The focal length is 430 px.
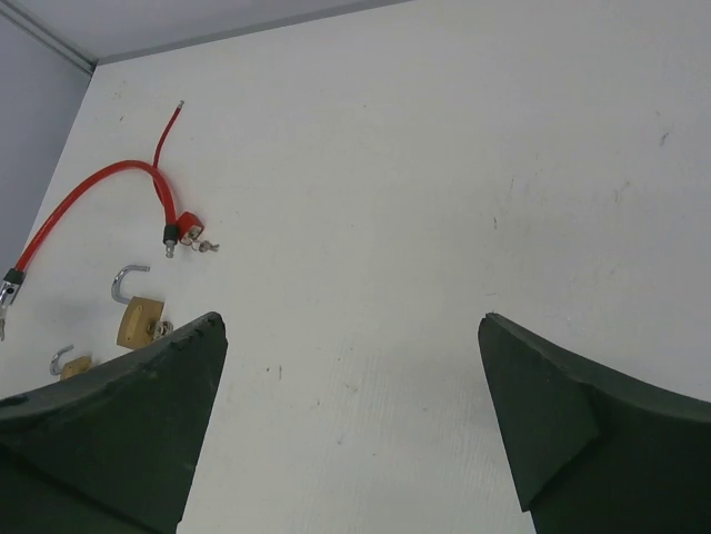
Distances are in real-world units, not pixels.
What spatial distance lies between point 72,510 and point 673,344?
0.374 m

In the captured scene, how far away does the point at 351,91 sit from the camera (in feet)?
1.728

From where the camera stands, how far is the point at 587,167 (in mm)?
380

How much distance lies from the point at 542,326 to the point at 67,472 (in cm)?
35.5

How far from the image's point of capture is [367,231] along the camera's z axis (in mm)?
461

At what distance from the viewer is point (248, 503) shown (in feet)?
1.414

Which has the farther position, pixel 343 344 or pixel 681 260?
pixel 343 344

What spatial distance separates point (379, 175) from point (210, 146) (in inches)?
11.13

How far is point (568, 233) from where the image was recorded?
372 mm

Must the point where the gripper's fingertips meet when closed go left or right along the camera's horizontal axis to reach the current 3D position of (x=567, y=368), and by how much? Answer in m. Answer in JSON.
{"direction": "right", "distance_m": 0.047}

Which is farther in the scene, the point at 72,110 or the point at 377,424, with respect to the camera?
the point at 72,110

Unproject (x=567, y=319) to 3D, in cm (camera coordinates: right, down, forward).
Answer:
(17.2, 4.1, 35.3)

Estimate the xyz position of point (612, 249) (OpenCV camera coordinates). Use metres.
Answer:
(0.210, -0.017, 0.353)

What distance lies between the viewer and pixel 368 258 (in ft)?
1.478

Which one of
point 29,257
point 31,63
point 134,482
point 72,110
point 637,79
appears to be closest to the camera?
point 134,482

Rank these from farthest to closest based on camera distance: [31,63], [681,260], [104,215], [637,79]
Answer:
[31,63] → [104,215] → [637,79] → [681,260]

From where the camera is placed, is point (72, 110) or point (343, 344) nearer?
point (343, 344)

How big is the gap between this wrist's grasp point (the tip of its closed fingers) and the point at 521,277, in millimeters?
272

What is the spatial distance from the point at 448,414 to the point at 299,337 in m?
0.173

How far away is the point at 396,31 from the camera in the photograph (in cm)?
52.3

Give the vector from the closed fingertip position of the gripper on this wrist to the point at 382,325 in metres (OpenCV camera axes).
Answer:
(0.026, 0.036, 0.273)

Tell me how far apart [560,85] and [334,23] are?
12.48 inches

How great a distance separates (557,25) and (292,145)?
31.8 cm

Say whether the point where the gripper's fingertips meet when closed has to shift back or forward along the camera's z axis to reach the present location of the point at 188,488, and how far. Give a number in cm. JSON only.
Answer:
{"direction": "back", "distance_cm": 3.2}

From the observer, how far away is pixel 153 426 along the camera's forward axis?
3.76 inches

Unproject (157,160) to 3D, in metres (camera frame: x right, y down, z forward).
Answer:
(-0.307, -0.167, 0.660)

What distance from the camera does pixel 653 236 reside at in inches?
13.48
